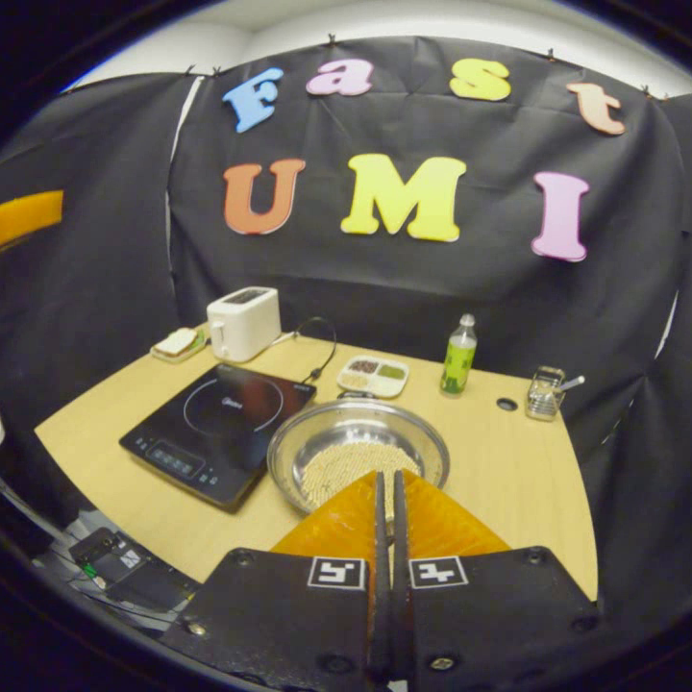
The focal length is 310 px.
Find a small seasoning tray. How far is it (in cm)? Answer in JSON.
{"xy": [373, 377], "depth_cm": 74.9}
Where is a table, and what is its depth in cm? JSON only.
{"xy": [527, 471], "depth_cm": 49.6}
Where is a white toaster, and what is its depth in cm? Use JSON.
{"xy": [242, 322], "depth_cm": 71.6}
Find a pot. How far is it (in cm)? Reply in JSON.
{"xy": [358, 450], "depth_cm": 52.9}
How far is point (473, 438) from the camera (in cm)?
58.4
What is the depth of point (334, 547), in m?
0.081
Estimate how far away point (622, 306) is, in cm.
75.3
